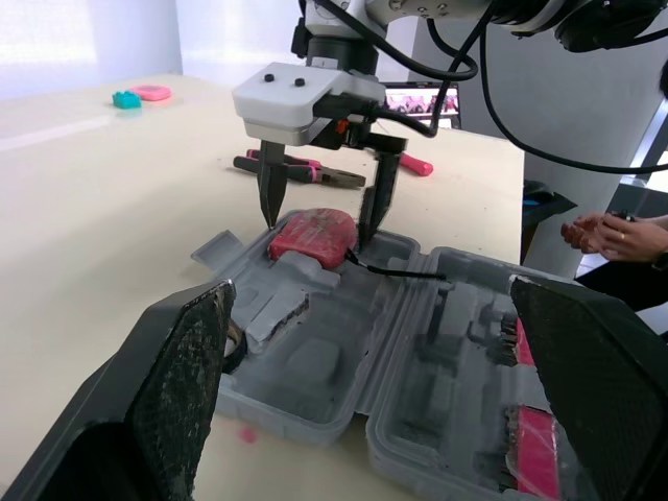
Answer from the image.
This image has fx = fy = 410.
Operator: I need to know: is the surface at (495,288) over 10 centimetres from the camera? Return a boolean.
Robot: true
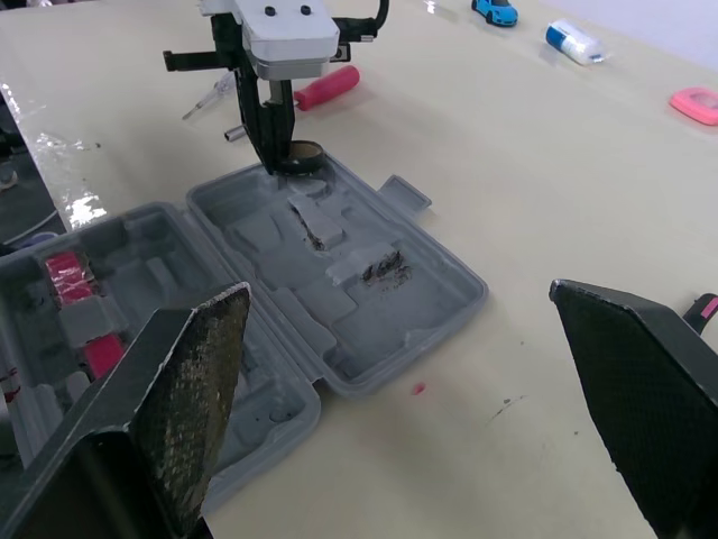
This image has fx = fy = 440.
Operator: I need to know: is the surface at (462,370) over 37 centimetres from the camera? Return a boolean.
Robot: false
